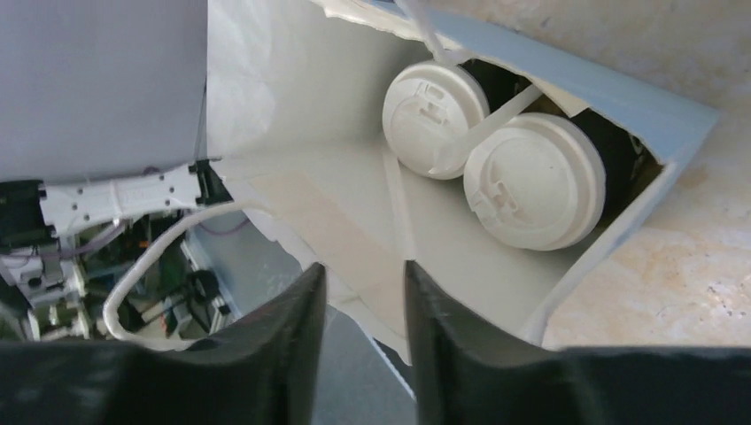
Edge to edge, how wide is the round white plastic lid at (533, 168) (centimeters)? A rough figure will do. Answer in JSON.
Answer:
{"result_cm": 8}
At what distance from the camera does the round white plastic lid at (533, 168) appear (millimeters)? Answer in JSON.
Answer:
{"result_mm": 227}
